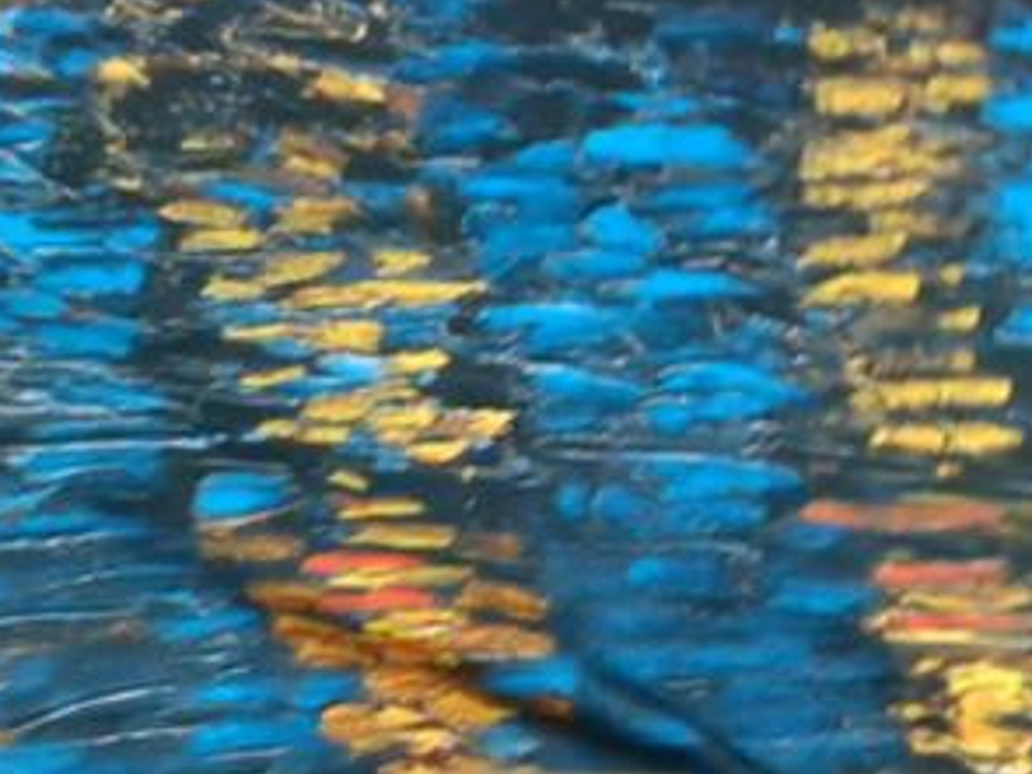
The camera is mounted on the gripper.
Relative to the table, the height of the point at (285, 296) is 0 mm.
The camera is 388 mm above the table.
